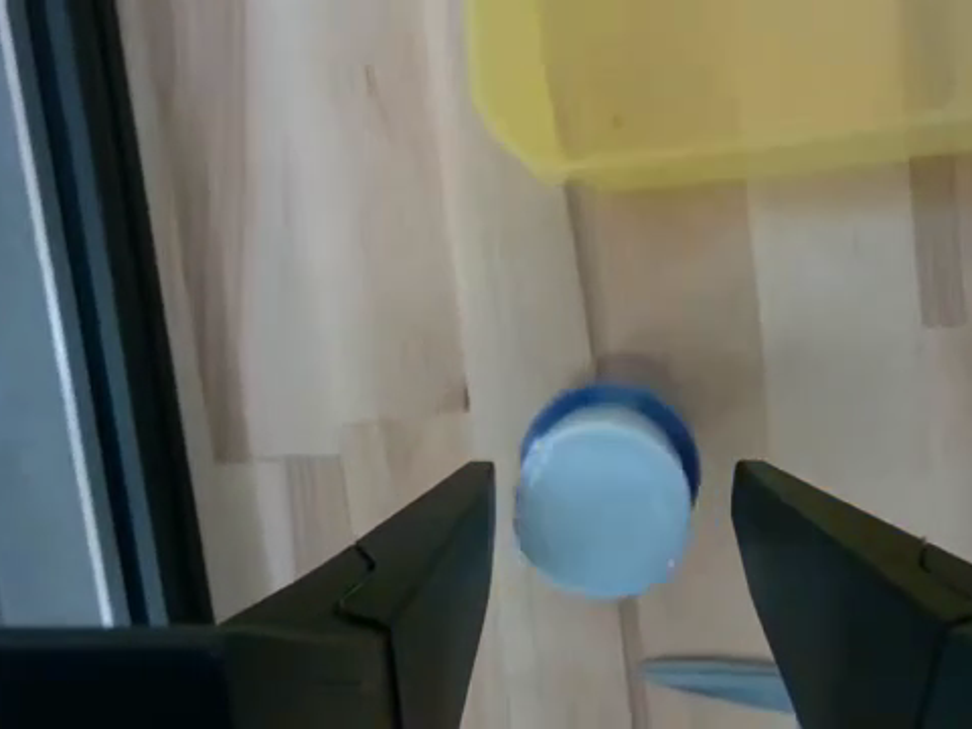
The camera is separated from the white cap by 9.7 centimetres.
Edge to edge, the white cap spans 2.5 centimetres.
